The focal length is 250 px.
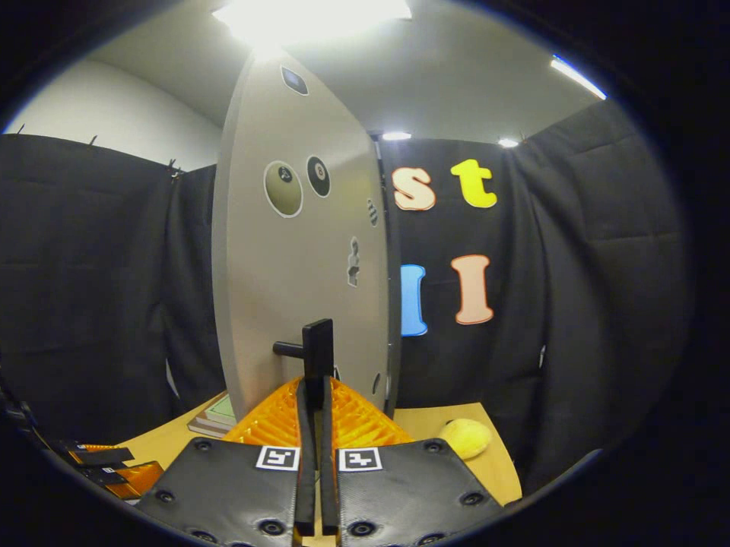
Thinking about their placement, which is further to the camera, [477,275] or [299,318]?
[477,275]

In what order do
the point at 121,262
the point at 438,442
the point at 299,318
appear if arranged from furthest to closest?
1. the point at 121,262
2. the point at 299,318
3. the point at 438,442

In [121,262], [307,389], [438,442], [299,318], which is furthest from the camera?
[121,262]

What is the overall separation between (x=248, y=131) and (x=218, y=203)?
65 mm

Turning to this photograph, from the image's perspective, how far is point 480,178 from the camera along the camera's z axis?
1026 mm

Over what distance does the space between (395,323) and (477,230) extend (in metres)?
0.767

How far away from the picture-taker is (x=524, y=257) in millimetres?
907

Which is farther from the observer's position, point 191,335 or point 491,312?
point 491,312

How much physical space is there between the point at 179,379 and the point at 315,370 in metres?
0.962

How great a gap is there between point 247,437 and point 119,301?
109.7cm

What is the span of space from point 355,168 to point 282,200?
195mm

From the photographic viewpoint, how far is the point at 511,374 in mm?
828

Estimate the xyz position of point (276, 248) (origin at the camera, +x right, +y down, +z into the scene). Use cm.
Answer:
(-5.5, -1.9, 14.4)

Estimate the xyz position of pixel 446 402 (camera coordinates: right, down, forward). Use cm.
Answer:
(38.9, 62.4, 88.4)

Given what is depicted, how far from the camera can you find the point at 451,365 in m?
0.904

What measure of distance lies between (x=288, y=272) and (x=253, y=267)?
0.032 m

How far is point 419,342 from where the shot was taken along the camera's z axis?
90.1 centimetres

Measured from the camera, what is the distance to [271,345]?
13.2 centimetres

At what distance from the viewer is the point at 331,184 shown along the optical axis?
23.0 centimetres

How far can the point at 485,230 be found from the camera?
0.986 m

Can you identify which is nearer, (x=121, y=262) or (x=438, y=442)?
(x=438, y=442)

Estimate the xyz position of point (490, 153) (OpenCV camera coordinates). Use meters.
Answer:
(0.724, -0.733, 1.046)

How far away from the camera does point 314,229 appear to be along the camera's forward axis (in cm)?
19.2
